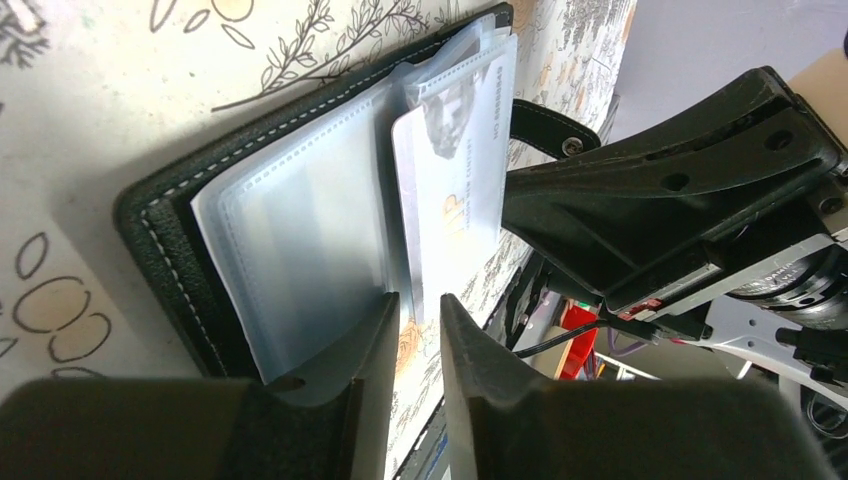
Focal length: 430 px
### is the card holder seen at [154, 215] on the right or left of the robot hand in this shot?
left

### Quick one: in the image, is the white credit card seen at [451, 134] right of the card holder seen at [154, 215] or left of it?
right

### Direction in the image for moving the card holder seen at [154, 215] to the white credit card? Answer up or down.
up

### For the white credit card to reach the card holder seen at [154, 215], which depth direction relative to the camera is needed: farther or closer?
closer

